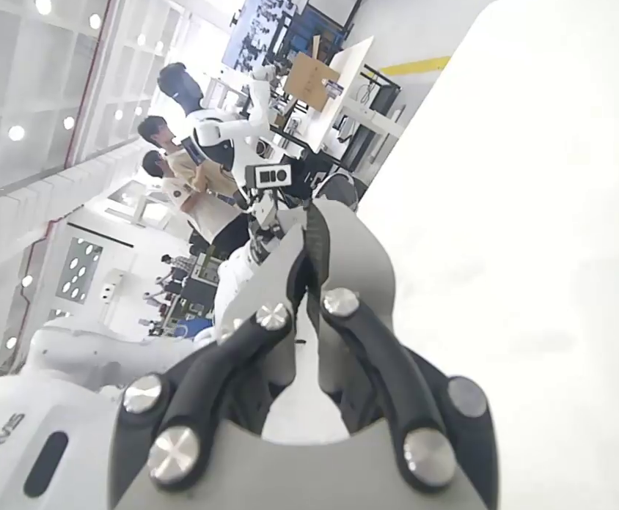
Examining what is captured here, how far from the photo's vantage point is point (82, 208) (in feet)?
17.512

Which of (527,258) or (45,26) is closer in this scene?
(527,258)

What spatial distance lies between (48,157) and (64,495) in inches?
252.93

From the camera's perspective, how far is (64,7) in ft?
13.811

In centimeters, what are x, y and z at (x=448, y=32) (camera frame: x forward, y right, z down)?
(196.9, 89.6, -141.7)

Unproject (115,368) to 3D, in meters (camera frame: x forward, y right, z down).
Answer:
(0.589, -0.332, 0.193)

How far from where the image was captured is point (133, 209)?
5.632 meters

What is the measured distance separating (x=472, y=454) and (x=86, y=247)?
6.423m

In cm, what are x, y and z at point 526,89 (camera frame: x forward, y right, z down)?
(42.6, 29.8, -22.7)

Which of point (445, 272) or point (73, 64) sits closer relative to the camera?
point (445, 272)

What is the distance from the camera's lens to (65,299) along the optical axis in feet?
18.117

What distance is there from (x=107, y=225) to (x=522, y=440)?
246.01 inches

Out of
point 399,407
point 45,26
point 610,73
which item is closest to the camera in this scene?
point 399,407

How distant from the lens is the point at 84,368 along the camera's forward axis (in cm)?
55.3

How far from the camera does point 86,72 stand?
5.108 meters

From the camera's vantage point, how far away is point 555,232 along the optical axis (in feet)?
1.084

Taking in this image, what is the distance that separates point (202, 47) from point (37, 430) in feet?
22.153

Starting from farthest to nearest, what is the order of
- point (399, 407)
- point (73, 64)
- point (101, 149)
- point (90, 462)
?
1. point (101, 149)
2. point (73, 64)
3. point (90, 462)
4. point (399, 407)

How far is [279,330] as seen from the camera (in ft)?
0.299

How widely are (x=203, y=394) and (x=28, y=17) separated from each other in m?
5.827

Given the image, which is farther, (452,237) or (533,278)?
(452,237)

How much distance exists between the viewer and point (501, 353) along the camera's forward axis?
341 millimetres

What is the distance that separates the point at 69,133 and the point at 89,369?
20.696ft
